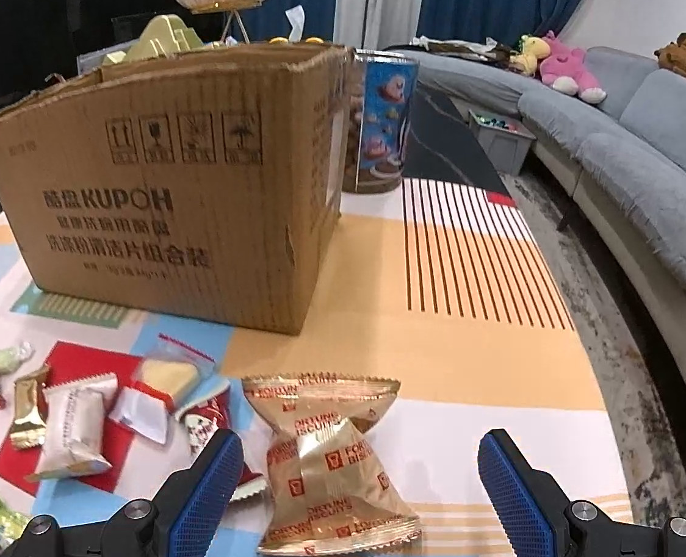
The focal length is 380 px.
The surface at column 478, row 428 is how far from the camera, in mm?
The depth is 178 millimeters.
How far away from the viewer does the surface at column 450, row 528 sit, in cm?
Looks like 14 centimeters.
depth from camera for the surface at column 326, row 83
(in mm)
About 168 millimeters.
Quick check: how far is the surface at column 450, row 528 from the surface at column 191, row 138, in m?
Around 0.21 meters.
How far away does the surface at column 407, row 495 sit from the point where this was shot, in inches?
Roughly 6 inches.
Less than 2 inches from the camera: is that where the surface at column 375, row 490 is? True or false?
False
